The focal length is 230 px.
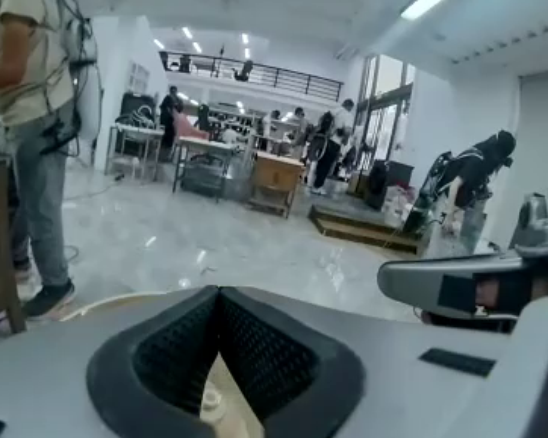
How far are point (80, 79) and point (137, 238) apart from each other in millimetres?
1212

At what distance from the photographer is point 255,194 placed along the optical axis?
120.66 inches

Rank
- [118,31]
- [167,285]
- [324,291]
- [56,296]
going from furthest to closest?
[118,31] > [324,291] > [167,285] > [56,296]

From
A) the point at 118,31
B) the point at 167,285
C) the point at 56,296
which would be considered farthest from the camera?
the point at 118,31

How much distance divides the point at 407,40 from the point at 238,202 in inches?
133.12

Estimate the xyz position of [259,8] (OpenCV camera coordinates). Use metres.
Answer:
(-0.030, -2.860, 2.355)

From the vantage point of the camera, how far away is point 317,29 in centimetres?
257.3

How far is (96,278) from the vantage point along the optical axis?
1014mm

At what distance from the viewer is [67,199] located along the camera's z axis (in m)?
1.57

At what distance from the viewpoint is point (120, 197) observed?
202.9cm

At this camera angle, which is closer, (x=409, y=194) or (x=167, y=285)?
(x=167, y=285)

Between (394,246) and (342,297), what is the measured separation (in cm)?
174.5

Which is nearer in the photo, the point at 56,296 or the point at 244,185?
the point at 56,296

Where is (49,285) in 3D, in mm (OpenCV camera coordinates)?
(-947, 353, 701)

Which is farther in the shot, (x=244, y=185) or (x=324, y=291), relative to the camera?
(x=244, y=185)

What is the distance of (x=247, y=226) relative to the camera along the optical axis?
245.5cm

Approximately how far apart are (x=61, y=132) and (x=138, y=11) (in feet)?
10.39

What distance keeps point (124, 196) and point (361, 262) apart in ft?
8.46

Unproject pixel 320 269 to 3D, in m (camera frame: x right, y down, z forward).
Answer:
(0.401, 0.431, 2.038)

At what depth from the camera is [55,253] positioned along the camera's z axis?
684mm

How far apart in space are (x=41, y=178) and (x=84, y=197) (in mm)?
1520

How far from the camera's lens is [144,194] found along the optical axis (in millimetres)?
2334

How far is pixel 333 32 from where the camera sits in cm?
257.7
